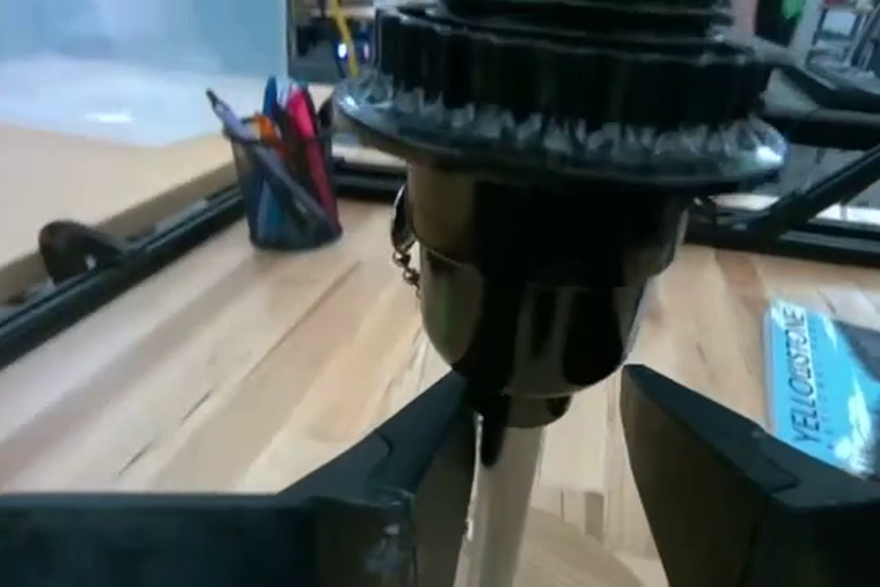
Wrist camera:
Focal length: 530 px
Input: What horizontal-and-vertical displacement aligns the gripper with the socket @ (x=545, y=196)?
(A) left: 0.005 m, up: 0.045 m (B) left: 0.005 m, down: 0.045 m
Output: A
